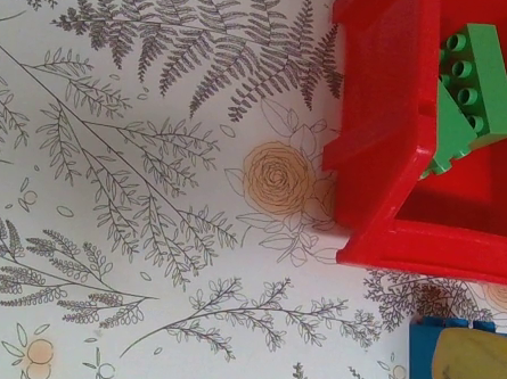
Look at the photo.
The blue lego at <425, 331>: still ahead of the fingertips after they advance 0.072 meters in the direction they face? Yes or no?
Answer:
yes
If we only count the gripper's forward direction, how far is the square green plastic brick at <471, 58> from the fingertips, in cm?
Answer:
17.8 centimeters
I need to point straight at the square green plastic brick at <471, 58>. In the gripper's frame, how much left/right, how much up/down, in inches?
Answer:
5.6 inches to the right; 1.3 inches up
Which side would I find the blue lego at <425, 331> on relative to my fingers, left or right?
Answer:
right
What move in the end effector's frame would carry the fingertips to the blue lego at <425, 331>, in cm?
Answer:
10.9 centimeters to the right; 8.7 centimeters down; 9.9 centimeters forward
